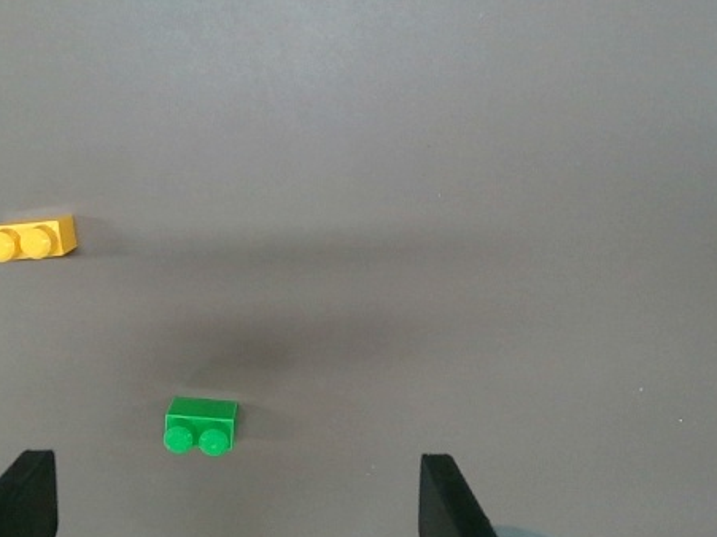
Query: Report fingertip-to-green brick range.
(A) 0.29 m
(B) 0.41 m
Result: B
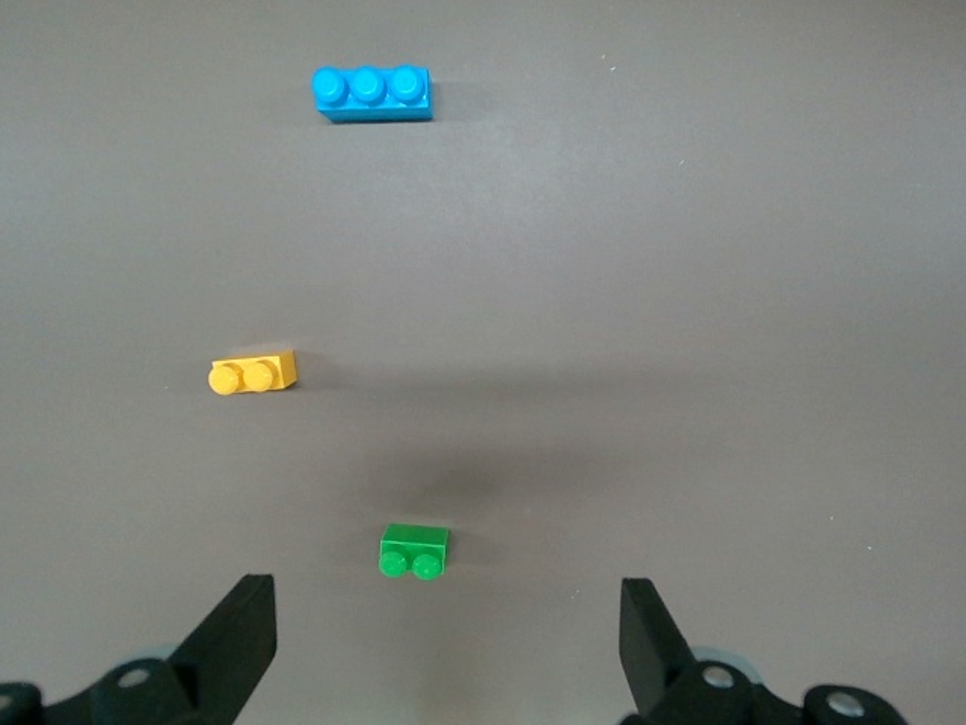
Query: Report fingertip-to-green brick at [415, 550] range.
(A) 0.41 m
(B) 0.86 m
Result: A
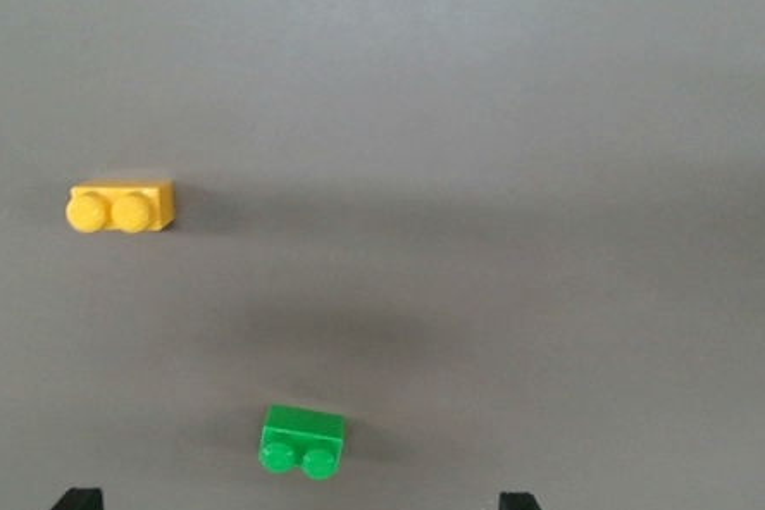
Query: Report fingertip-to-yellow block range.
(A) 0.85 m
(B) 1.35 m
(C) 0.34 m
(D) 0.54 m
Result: C
